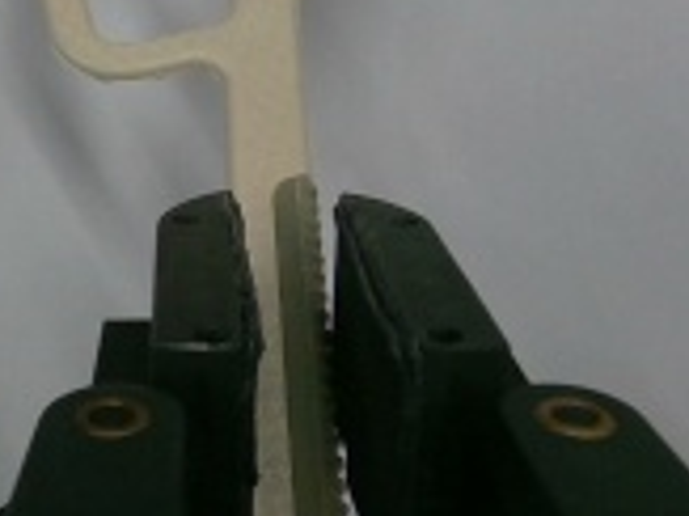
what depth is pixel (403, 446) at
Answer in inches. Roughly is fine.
roughly 3 inches

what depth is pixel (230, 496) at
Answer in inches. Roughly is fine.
roughly 3 inches

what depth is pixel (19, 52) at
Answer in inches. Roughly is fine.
roughly 6 inches

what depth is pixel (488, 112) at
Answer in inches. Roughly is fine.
roughly 7 inches

